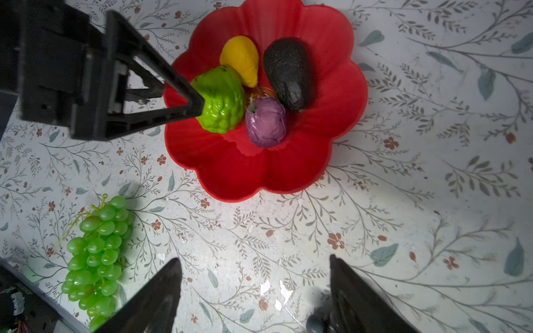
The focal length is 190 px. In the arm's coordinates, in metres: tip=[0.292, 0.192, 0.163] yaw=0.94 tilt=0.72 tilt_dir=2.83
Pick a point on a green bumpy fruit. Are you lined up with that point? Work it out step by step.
Green bumpy fruit: pixel (217, 85)
Going straight down, the gripper lands at: (287, 230)
Gap right in the picture ≈ -0.067 m
Gap up in the picture ≈ 0.159 m
Picture right, in the arm's axes = (cos(yaw), sin(yaw)) = (cos(0.94), sin(0.94)) = (0.590, 0.808)
Picture up, in the arm's axes = (-sin(yaw), cos(yaw)) = (-0.808, 0.590)
Move = gap right · picture right + gap up · picture up = -0.067 · (0.590, 0.808) + 0.159 · (-0.808, 0.590) = (-0.168, 0.040) m
Target = tip + move = (0.292, 0.192) + (-0.168, 0.040) = (0.124, 0.232) m
Length of the move = √((-0.168)² + 0.040²) = 0.173 m
Lined up (within 0.02 m)? 0.173 ≥ 0.02, so no
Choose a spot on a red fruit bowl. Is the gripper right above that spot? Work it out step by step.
Red fruit bowl: pixel (237, 169)
Going straight down, the gripper lands at: (287, 230)
Gap right in the picture ≈ -0.060 m
Gap up in the picture ≈ 0.074 m
Picture right, in the arm's axes = (cos(yaw), sin(yaw)) = (cos(0.94), sin(0.94)) = (0.590, 0.808)
Picture up, in the arm's axes = (-sin(yaw), cos(yaw)) = (-0.808, 0.590)
Move = gap right · picture right + gap up · picture up = -0.060 · (0.590, 0.808) + 0.074 · (-0.808, 0.590) = (-0.095, -0.005) m
Target = tip + move = (0.292, 0.192) + (-0.095, -0.005) = (0.197, 0.187) m
Length of the move = √((-0.095)² + (-0.005)²) = 0.095 m
Lined up (within 0.02 m)? 0.095 ≥ 0.02, so no
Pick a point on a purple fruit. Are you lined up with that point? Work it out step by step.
Purple fruit: pixel (265, 120)
Going straight down, the gripper lands at: (287, 230)
Gap right in the picture ≈ -0.014 m
Gap up in the picture ≈ 0.118 m
Picture right, in the arm's axes = (cos(yaw), sin(yaw)) = (cos(0.94), sin(0.94)) = (0.590, 0.808)
Picture up, in the arm's axes = (-sin(yaw), cos(yaw)) = (-0.808, 0.590)
Move = gap right · picture right + gap up · picture up = -0.014 · (0.590, 0.808) + 0.118 · (-0.808, 0.590) = (-0.104, 0.058) m
Target = tip + move = (0.292, 0.192) + (-0.104, 0.058) = (0.188, 0.250) m
Length of the move = √((-0.104)² + 0.058²) = 0.119 m
Lined up (within 0.02 m)? 0.119 ≥ 0.02, so no
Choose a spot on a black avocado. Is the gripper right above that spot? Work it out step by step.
Black avocado: pixel (286, 57)
Going straight down, the gripper lands at: (287, 230)
Gap right in the picture ≈ 0.013 m
Gap up in the picture ≈ 0.185 m
Picture right, in the arm's axes = (cos(yaw), sin(yaw)) = (cos(0.94), sin(0.94)) = (0.590, 0.808)
Picture up, in the arm's axes = (-sin(yaw), cos(yaw)) = (-0.808, 0.590)
Move = gap right · picture right + gap up · picture up = 0.013 · (0.590, 0.808) + 0.185 · (-0.808, 0.590) = (-0.142, 0.120) m
Target = tip + move = (0.292, 0.192) + (-0.142, 0.120) = (0.150, 0.312) m
Length of the move = √((-0.142)² + 0.120²) = 0.186 m
Lined up (within 0.02 m)? 0.186 ≥ 0.02, so no
